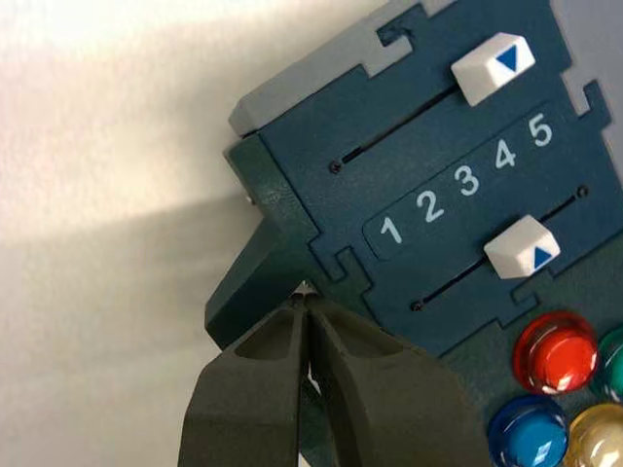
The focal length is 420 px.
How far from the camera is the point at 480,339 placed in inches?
6.05

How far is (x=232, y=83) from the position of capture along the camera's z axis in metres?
0.199

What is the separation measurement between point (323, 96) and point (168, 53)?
103 mm

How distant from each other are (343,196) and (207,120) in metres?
0.099

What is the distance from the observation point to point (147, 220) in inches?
7.95

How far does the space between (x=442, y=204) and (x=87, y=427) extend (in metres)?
0.211

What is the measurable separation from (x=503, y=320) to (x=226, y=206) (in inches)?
5.17

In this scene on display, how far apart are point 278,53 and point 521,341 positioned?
161mm

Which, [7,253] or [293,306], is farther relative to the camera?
[7,253]

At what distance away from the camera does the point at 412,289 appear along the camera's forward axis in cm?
14.4

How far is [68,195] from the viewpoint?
0.626 feet

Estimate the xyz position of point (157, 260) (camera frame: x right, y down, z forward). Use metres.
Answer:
(-0.078, 0.014, 0.207)

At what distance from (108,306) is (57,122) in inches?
3.63

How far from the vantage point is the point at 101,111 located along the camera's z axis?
18.8cm

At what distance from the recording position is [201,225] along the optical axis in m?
0.208

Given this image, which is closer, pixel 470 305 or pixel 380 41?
pixel 380 41

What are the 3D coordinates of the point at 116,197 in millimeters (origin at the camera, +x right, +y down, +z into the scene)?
(-94, -18, 196)

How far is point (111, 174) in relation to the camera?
0.636 ft

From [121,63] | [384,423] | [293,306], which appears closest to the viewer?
[384,423]

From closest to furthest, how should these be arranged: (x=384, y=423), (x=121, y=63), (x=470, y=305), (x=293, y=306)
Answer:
(x=384, y=423) → (x=293, y=306) → (x=470, y=305) → (x=121, y=63)

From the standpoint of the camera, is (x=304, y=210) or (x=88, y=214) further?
(x=88, y=214)

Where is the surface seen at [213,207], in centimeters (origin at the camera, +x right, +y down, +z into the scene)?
(-4.9, -1.3, 20.8)

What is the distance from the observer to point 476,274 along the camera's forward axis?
0.148 m
